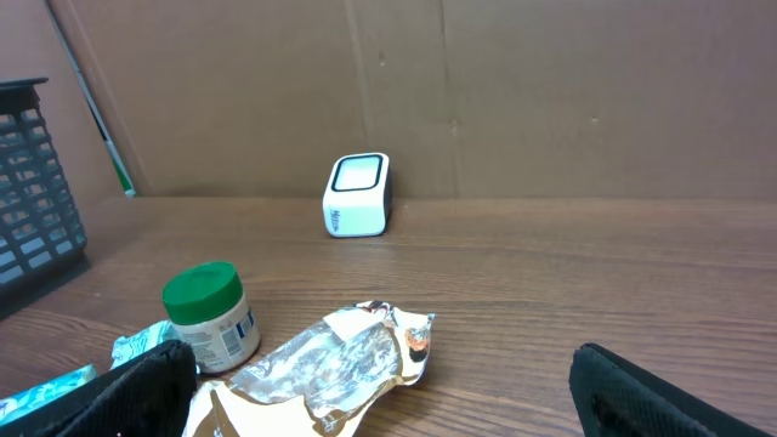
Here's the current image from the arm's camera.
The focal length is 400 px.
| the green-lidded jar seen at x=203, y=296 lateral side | left |
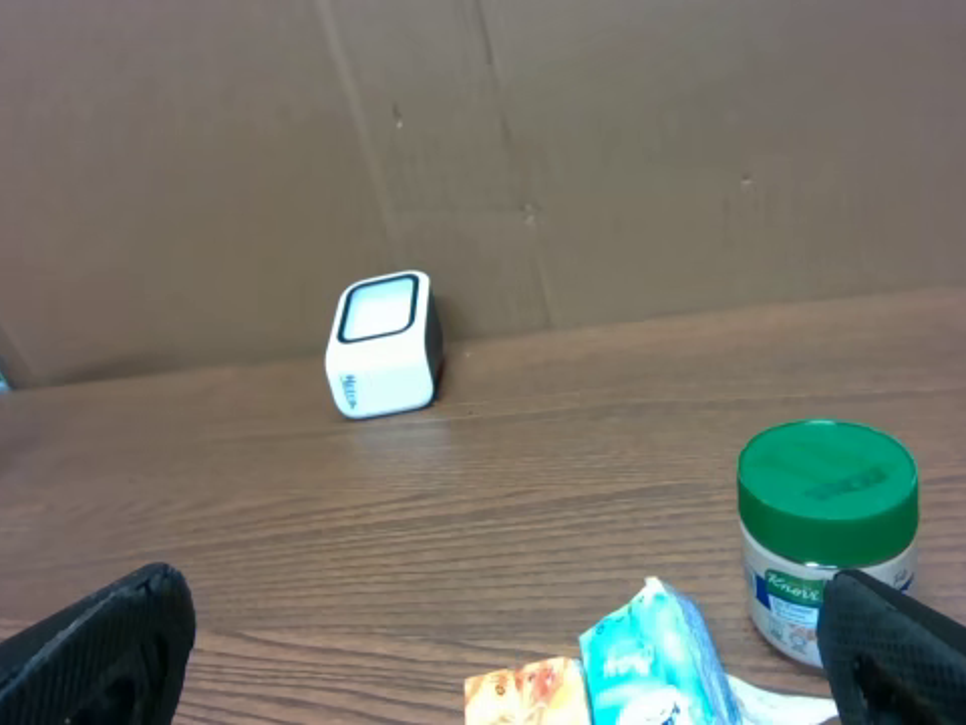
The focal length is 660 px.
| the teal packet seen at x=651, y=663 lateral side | right |
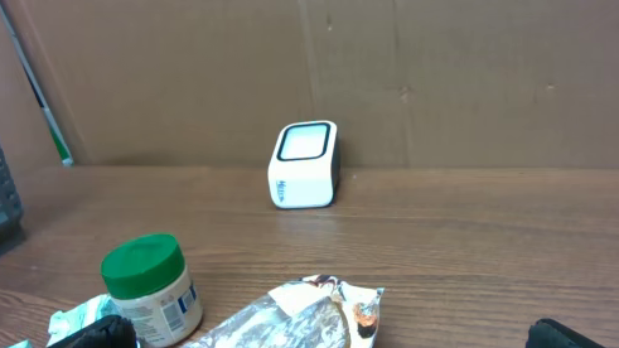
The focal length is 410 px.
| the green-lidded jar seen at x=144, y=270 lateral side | left |
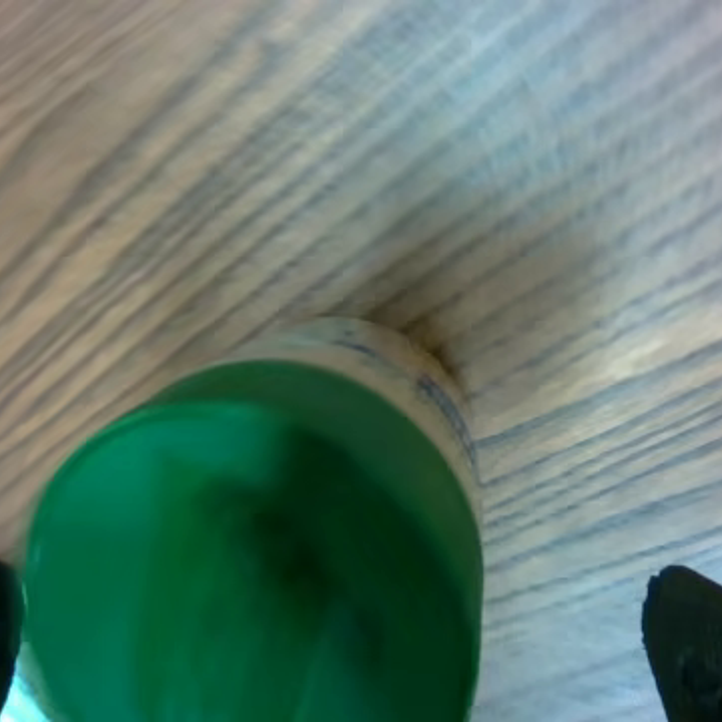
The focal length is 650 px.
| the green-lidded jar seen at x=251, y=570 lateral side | left |
